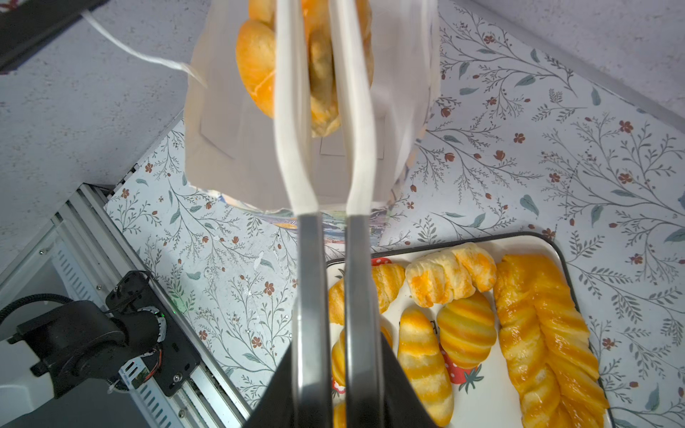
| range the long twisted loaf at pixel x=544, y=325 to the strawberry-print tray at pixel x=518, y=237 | 106 mm |
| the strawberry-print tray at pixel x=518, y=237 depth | 336 mm |
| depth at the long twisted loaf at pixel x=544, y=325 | 301 mm |
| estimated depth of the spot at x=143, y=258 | 431 mm |
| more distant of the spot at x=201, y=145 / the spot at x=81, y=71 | The spot at x=81, y=71 |
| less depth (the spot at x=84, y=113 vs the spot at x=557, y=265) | The spot at x=557, y=265 |
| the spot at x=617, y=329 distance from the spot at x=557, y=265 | 108 mm |
